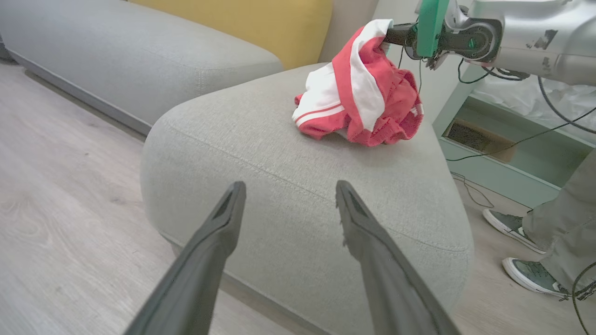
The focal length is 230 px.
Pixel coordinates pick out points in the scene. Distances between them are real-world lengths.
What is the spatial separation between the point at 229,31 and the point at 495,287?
1444 mm

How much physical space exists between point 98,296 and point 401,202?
563mm

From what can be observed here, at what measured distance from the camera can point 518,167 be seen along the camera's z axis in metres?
1.194

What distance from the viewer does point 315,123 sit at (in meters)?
0.349

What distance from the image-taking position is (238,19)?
1052mm

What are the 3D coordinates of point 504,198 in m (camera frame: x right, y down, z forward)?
(1.149, 0.219, 1.212)

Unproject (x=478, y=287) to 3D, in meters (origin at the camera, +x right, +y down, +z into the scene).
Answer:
(0.551, 0.388, 0.655)

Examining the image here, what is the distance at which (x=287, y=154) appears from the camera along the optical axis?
33.5 centimetres

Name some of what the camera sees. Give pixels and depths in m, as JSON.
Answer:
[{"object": "seat", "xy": [288, 153], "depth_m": 0.338}, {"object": "clothing", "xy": [358, 93], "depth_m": 0.310}]

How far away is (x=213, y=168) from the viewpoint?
329 mm

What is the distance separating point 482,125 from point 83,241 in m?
1.685

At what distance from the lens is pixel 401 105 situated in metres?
0.337

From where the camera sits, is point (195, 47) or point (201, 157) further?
point (195, 47)

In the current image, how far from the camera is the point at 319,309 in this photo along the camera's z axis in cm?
34.7

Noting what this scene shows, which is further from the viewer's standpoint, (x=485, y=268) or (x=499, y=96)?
(x=499, y=96)

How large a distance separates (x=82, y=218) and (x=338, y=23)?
1276mm

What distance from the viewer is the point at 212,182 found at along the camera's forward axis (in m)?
0.331

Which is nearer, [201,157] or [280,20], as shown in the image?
[201,157]
